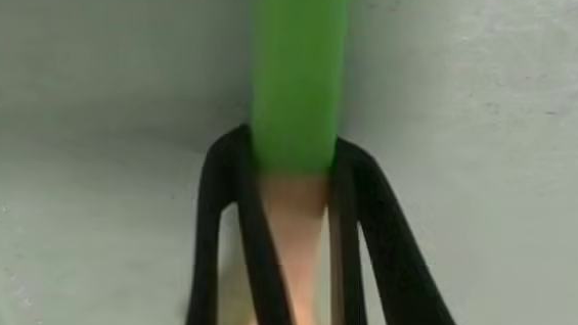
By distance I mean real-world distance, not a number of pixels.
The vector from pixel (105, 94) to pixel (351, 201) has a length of 49 mm.
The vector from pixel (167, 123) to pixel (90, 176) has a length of 20 mm.
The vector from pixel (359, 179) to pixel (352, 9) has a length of 28 mm.
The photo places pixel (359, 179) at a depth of 110 mm.
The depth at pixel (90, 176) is 128 mm.
